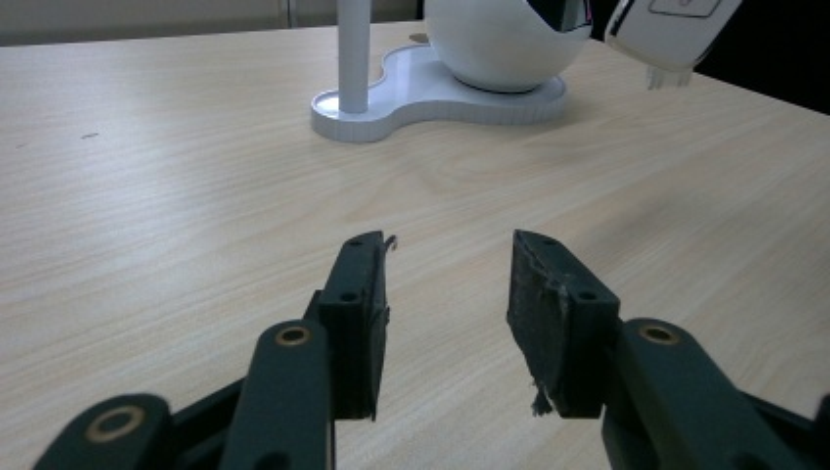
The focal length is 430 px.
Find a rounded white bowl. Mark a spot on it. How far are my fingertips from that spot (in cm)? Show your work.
Where the fingertips would meet: pixel (451, 263), depth ≈ 11.4 cm
Rounded white bowl: pixel (504, 46), depth ≈ 30.3 cm
Forward = object depth - fingertip depth = 30.3 - 11.4 = 18.9 cm
Right of the fingertips ≈ 5.4 cm
Down from the fingertips ≈ -14.3 cm
Straight-line distance = √(forward² + right² + down²) = √(18.9² + 5.4² + (-14.3)²) = 24.3 cm
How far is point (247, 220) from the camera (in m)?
0.209
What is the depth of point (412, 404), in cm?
14.3
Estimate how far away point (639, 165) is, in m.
0.306
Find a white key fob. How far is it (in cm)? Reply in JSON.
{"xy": [676, 30], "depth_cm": 18.6}
